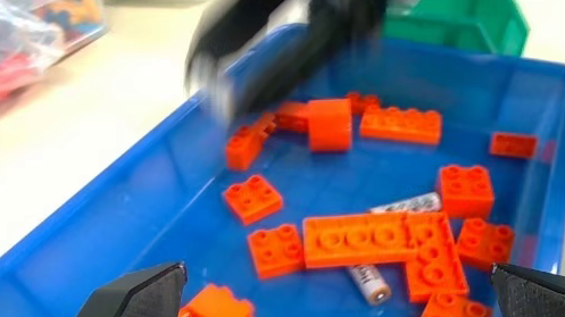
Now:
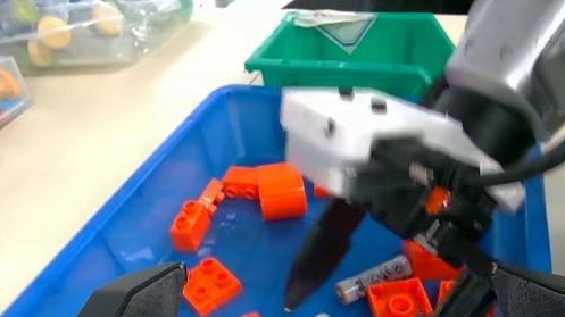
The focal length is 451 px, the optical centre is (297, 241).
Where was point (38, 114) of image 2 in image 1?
[113, 40]
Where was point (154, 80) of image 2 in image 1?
hidden
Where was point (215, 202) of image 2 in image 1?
[267, 130]
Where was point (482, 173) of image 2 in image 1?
moved
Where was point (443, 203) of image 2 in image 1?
moved
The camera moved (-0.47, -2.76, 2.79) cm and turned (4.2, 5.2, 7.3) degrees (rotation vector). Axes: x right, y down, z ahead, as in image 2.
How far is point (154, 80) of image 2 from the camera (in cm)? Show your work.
Match in image 1: hidden, so can't triangulate
Depth by eye ≈ 54.3 cm
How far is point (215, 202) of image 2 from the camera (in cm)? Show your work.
Match in image 1: (267, 130)
Lens distortion: small
With the camera's turn undone = (267, 130) rotated by (-4.2, -5.2, -7.3) degrees = (215, 171)
Shift in y = 171 - 202 = -31 px
Pixels from centre = 171 - 241 = -70 px
Depth = (focal length · move down - pixels from centre · move ahead) / shift = (451 · (-2.76) - (-70) · 2.79) / (-31) = (-1244.76 - (-195.3)) / (-31) = -1049.46 / (-31) = 33.9 cm
